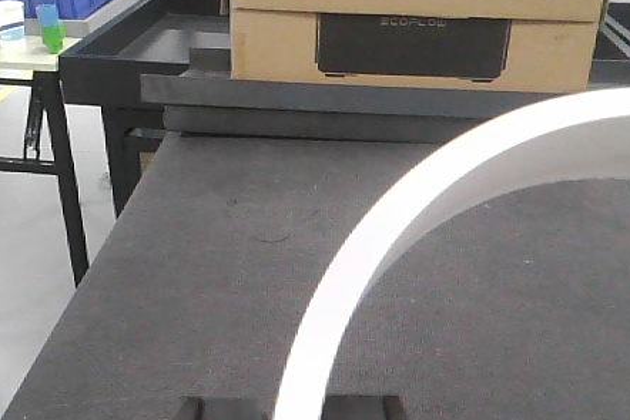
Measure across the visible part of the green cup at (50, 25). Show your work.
True size ≈ 10.4 cm
Endpoints: (46, 4), (56, 52)
Size in the image = √((56 − 46)² + (52 − 4)²) = 49 px
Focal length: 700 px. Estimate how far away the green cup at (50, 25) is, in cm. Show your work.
Distance = focal length × true size / size in the image = 700 × 10.4 / 49 = 148.6 cm
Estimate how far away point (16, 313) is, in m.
2.094
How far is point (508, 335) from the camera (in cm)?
61.8
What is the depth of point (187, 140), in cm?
102.6
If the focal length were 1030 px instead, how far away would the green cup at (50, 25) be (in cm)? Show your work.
Distance = focal length × true size / size in the image = 1030 × 10.4 / 49 = 218.6 cm
